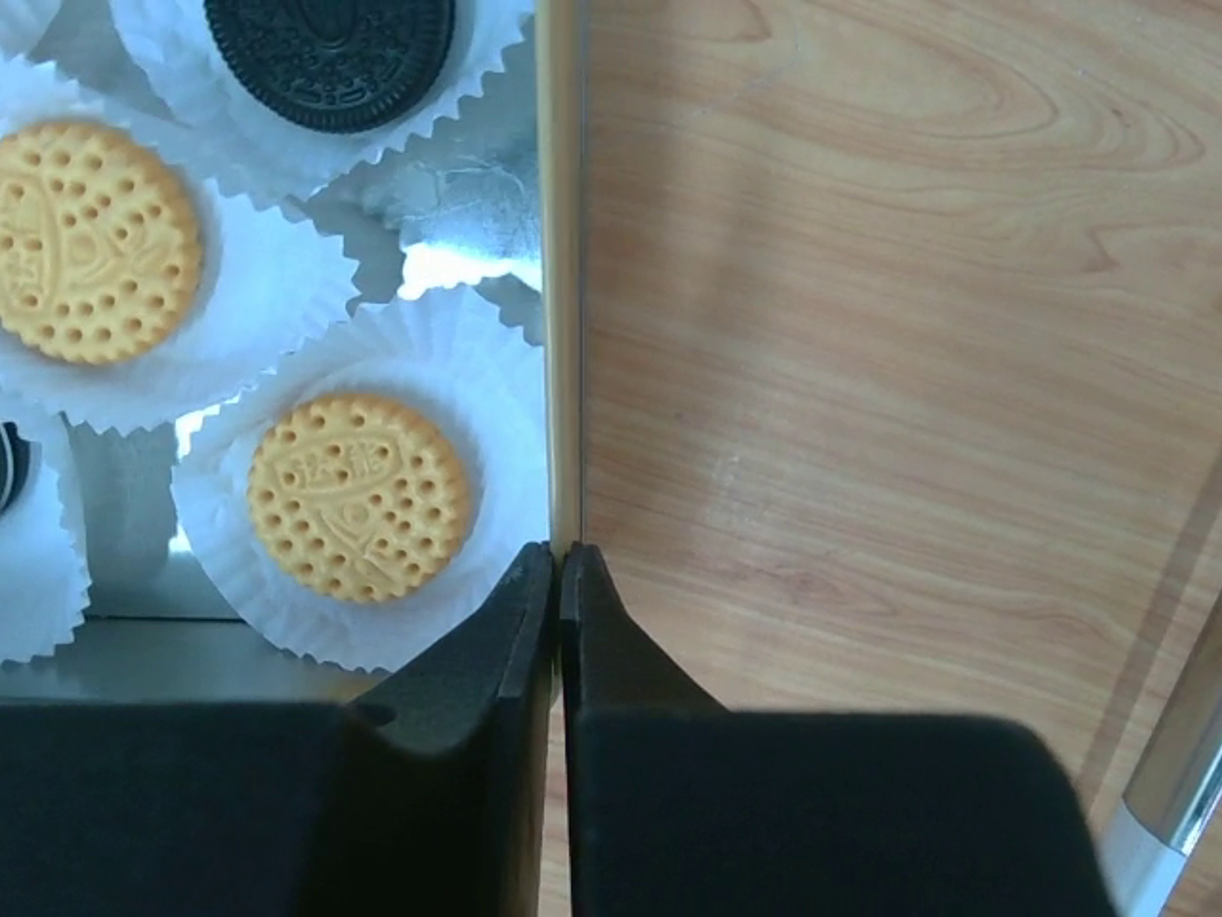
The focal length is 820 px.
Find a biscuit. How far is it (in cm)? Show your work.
Pixel: (77, 224)
Edge pixels: (21, 131), (141, 352)
Span in pixels = √((141 - 21)² + (352 - 131)²) = 251 px
Actual span ≈ 4.6 cm
Distance from the camera = focal length · actual span / span in pixels = 820 · 4.6 / 251 = 15.0 cm
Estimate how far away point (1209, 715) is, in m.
0.196
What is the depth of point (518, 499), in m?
0.173
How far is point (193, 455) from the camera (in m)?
0.173
